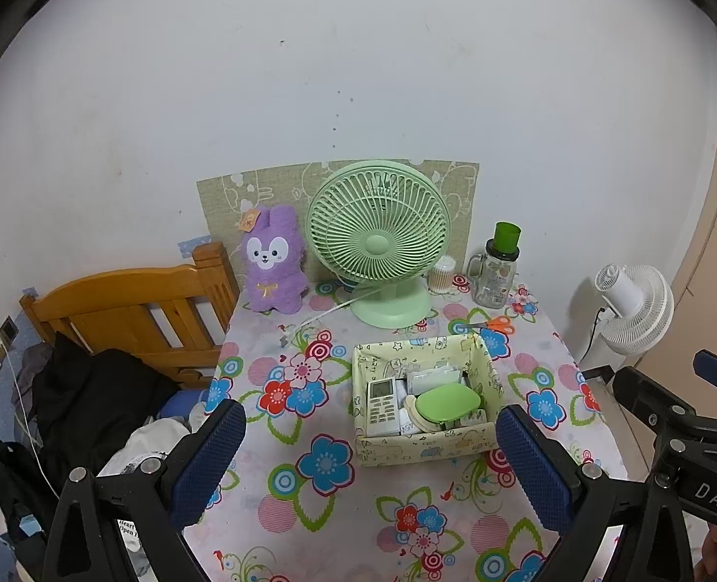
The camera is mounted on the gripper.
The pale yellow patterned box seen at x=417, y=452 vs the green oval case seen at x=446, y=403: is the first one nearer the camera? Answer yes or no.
Yes.
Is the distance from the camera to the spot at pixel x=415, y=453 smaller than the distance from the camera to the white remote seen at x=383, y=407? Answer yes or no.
Yes.
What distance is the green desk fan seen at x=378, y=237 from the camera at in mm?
About 417 mm.
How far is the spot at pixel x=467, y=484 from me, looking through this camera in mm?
About 335 mm.
